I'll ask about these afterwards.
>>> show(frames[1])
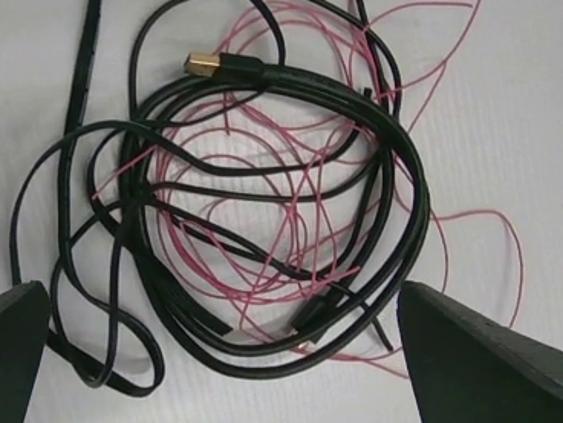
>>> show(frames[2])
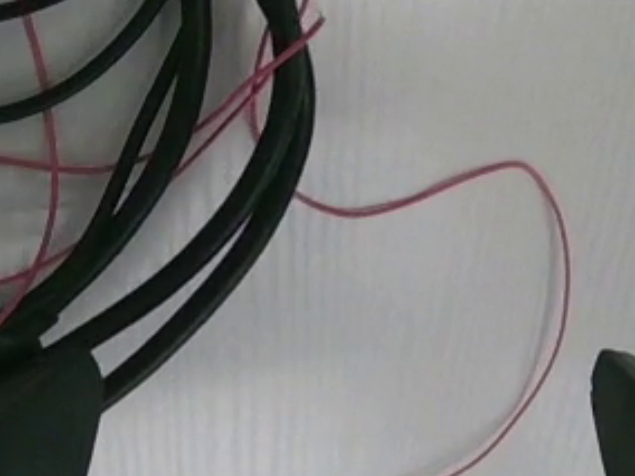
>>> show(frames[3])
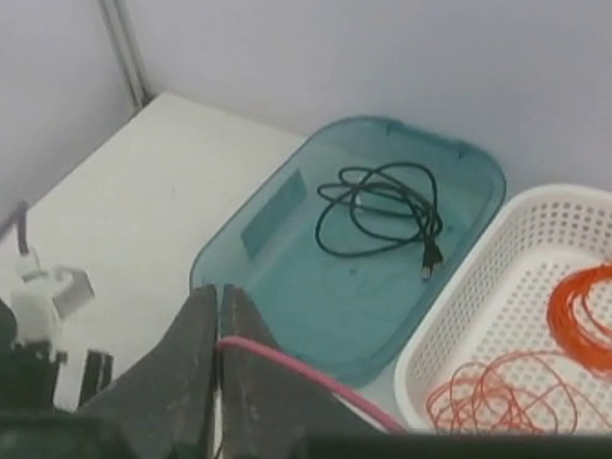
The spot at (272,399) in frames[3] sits 8.5 centimetres from the camera.
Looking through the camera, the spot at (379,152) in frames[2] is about 19.7 centimetres away.
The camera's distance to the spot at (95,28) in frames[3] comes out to 106.5 centimetres.
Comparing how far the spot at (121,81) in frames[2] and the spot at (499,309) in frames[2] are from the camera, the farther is the spot at (499,309) in frames[2].
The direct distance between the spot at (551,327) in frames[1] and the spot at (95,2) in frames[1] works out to 28.4 centimetres.
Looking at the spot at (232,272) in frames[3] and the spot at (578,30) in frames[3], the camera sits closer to the spot at (578,30) in frames[3].
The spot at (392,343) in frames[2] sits 22.0 centimetres from the camera.
